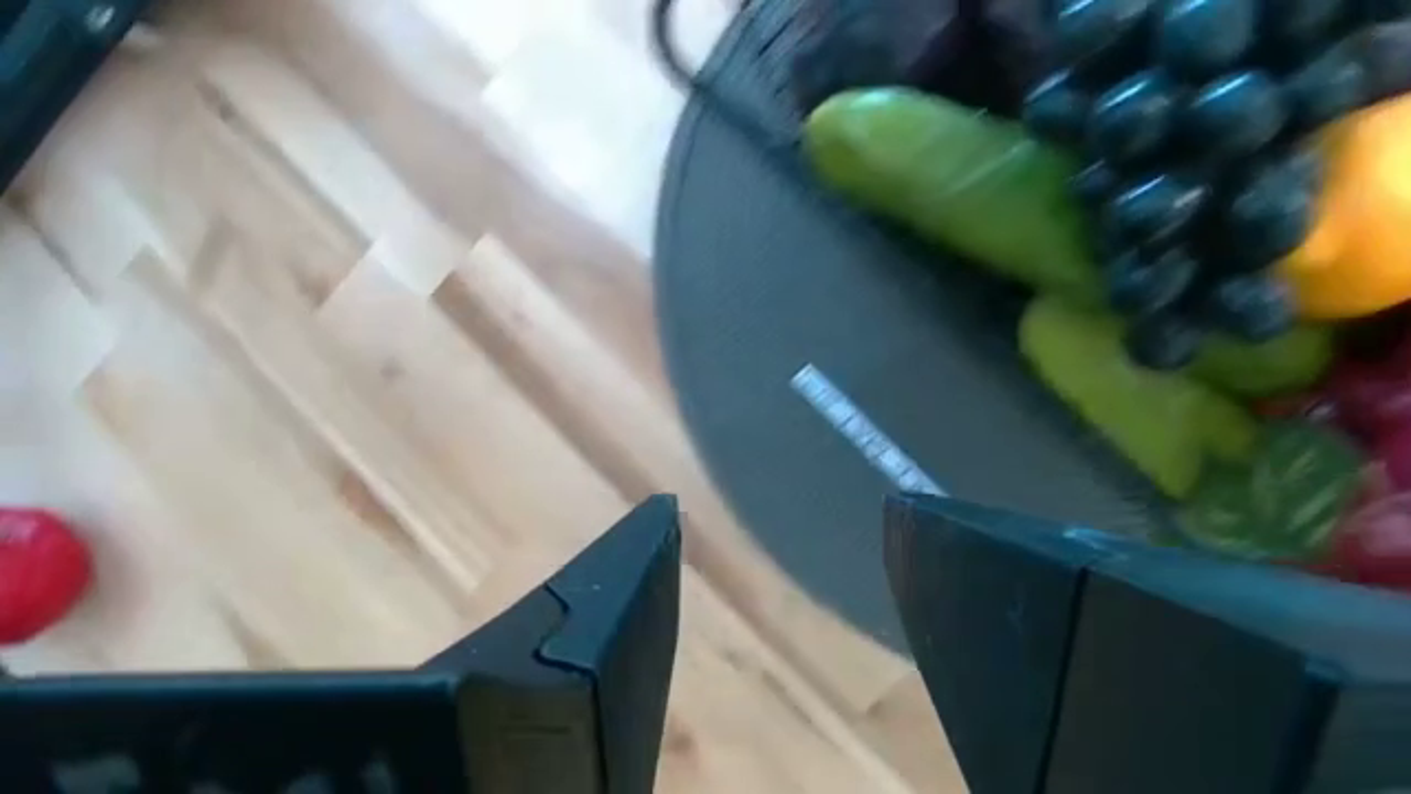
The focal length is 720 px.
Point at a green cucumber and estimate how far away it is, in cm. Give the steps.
Location: (949, 164)
Edges: (943, 240), (1002, 120)
Apparent size = √((1002 − 943)² + (240 − 120)²) = 134 px
Physical size ≈ 3.5 cm
Distance from the camera = focal length × physical size / apparent size = 720 × 3.5 / 134 = 18.8 cm
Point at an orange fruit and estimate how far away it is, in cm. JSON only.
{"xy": [1354, 232], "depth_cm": 15.8}
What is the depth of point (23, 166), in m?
0.374
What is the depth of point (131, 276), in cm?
36.6
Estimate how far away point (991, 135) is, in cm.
19.4
